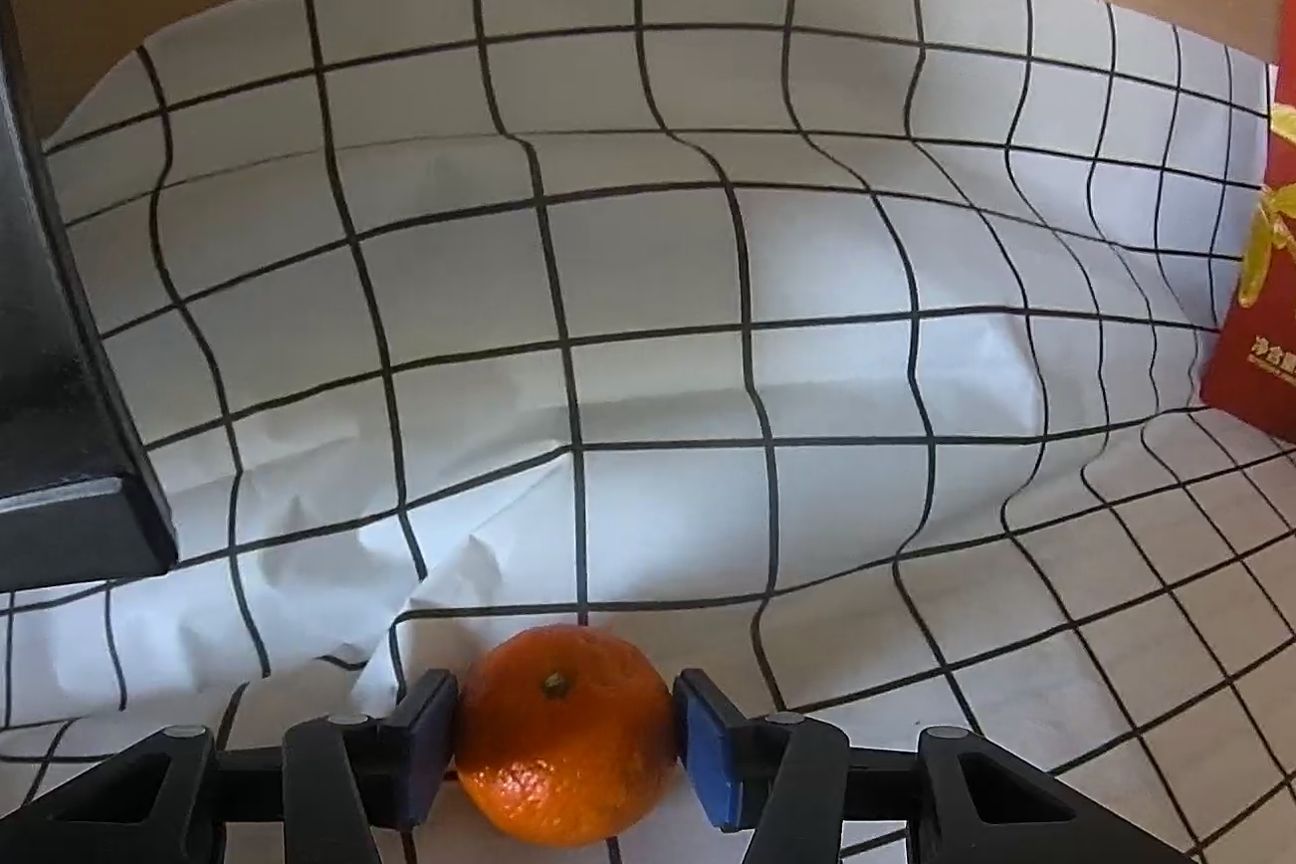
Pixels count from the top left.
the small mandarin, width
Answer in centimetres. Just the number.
3.8
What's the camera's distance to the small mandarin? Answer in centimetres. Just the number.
12.2
